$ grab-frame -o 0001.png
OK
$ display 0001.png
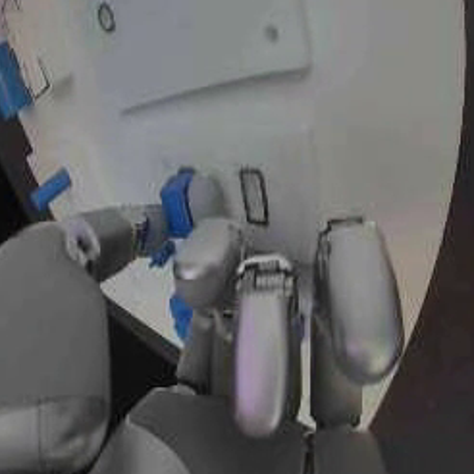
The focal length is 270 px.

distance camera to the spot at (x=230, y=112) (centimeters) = 10.7
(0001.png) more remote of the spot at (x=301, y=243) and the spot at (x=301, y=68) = spot at (x=301, y=243)
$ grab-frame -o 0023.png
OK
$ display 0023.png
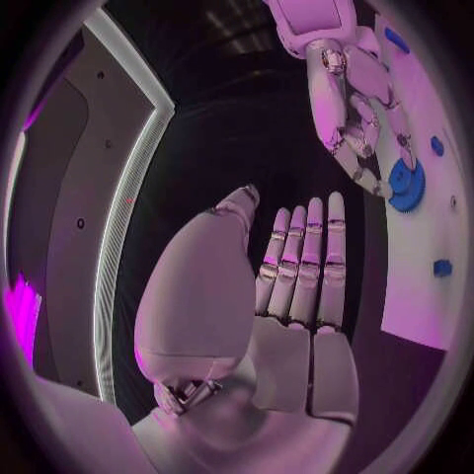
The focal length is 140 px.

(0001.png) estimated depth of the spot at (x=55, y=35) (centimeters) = 12.1
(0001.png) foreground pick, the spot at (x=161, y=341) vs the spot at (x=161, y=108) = spot at (x=161, y=108)
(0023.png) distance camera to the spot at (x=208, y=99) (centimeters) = 107.9
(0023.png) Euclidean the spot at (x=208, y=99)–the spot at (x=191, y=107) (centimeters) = 21.5
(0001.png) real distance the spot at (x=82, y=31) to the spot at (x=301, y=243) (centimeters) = 14.7
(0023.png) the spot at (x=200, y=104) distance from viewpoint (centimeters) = 110.6
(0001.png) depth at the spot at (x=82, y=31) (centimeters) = 11.2
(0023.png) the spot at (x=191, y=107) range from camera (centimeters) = 115.3
